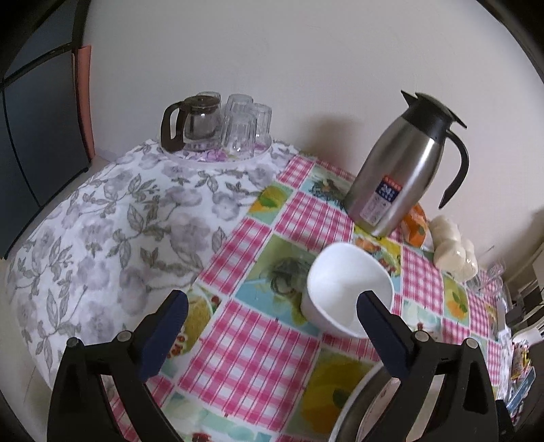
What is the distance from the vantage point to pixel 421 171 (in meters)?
0.262

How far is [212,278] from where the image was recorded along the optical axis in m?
0.251

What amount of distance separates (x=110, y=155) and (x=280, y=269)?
1245 millimetres

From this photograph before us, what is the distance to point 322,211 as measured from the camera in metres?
0.379

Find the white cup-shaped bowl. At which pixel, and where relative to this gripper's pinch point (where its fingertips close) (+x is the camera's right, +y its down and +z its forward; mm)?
(347, 289), offset (109, 44, 146)

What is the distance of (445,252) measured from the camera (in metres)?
0.322

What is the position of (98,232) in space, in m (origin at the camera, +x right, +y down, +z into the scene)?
(-0.270, -0.003, 0.244)

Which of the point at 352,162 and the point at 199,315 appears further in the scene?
the point at 352,162

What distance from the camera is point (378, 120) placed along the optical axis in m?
0.400

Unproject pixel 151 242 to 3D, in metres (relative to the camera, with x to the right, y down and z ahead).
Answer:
(-0.169, 0.013, 0.260)

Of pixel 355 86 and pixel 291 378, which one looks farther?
pixel 355 86

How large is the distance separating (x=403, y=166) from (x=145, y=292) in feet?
1.341

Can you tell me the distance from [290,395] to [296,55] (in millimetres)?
634

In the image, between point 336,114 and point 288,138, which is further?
point 288,138

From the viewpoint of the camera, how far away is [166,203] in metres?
0.308

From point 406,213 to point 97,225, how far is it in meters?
0.535

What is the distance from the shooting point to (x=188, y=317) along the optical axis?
8.38 inches

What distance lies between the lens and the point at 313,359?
0.694ft
